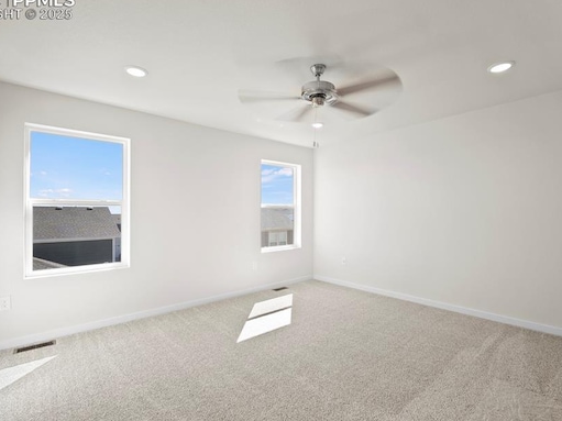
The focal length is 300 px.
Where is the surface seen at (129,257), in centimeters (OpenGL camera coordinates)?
(-174, -55, -347)

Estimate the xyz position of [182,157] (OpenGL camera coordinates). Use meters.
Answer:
(-1.26, 0.67, -3.88)

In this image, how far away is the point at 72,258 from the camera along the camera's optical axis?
3.19m

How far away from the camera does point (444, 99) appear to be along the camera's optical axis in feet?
10.3

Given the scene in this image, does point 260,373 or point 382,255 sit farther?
point 382,255

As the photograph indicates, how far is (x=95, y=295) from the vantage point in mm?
3227

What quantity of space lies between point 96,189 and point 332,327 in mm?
2985

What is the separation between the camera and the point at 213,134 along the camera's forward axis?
4.18 m

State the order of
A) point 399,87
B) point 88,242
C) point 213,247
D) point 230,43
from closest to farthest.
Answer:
point 230,43 < point 399,87 < point 88,242 < point 213,247

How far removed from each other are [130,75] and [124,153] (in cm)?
114

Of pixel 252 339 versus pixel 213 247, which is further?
pixel 213 247

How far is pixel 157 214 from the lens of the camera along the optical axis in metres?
3.66

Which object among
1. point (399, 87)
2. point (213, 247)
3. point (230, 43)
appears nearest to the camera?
point (230, 43)

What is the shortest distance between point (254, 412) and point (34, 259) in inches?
104

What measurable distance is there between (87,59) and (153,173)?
1449mm

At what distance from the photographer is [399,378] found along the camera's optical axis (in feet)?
7.17

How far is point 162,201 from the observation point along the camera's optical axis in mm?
3700

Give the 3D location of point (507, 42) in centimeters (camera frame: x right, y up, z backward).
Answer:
(160, 118, -207)

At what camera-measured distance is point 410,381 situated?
214cm

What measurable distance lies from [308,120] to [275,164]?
4.57ft

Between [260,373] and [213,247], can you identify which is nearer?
[260,373]

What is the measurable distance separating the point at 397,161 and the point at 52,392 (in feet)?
14.4

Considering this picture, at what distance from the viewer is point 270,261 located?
483 centimetres
